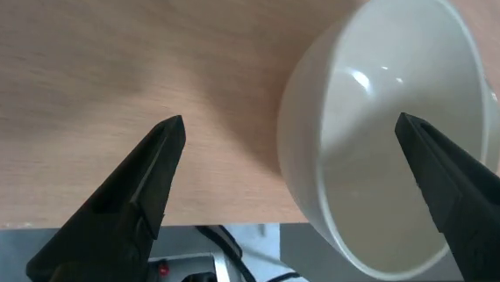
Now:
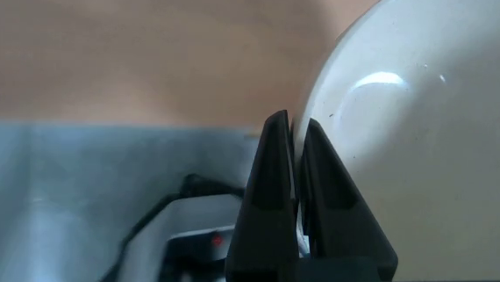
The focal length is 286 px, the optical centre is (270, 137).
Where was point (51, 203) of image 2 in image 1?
out of view
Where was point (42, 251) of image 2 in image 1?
out of view
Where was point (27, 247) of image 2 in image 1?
out of view
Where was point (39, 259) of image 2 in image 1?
out of view
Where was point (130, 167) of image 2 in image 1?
hidden
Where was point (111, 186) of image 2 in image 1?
hidden
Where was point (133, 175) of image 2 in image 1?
hidden
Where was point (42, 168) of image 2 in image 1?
out of view
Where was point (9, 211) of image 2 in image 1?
out of view
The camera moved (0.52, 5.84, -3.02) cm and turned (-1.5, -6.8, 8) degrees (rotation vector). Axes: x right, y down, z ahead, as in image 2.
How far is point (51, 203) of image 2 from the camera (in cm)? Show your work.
Match in image 1: out of view, so can't triangulate
Depth by eye: about 76.8 cm
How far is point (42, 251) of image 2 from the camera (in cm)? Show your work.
Match in image 1: out of view, so can't triangulate
Depth by eye: about 77.5 cm
